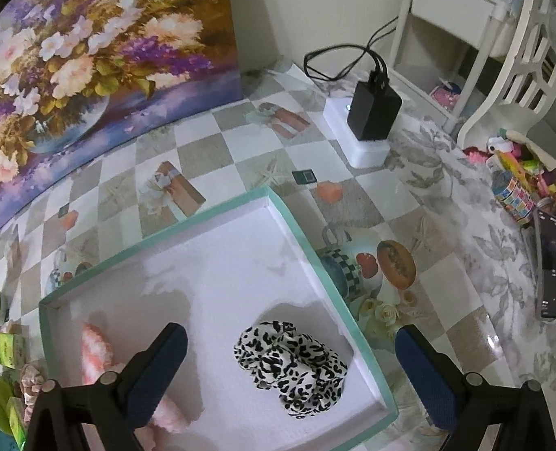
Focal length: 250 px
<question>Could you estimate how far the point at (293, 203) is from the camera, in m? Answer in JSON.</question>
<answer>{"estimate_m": 0.262}</answer>
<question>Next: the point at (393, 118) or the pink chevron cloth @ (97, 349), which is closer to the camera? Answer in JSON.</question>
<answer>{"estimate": "pink chevron cloth @ (97, 349)"}</answer>
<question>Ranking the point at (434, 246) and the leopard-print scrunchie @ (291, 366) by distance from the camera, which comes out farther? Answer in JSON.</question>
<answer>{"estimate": "point at (434, 246)"}</answer>
